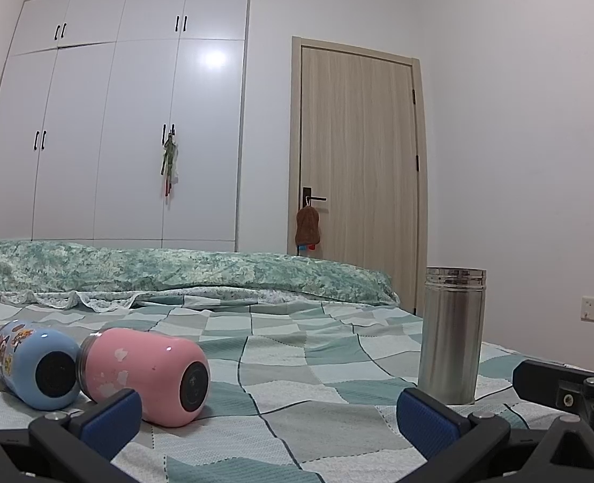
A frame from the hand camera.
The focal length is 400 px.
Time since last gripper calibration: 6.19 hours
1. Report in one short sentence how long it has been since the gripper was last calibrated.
It has been 6.19 hours since the gripper was last calibrated.
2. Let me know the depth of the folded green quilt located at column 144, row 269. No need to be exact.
110 centimeters.
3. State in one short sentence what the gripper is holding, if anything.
The gripper isn't holding anything.
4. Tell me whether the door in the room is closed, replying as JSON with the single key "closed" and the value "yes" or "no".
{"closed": "yes"}
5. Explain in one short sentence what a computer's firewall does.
A firewall monitors network traffic and blocks connections that its rules don't allow.
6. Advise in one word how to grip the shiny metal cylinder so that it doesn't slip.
Firmly
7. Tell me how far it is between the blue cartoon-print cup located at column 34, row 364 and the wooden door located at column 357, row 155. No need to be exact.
234 centimeters.
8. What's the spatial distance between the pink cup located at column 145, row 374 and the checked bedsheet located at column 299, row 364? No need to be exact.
28 centimeters.
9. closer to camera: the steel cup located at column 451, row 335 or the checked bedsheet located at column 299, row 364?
The steel cup.
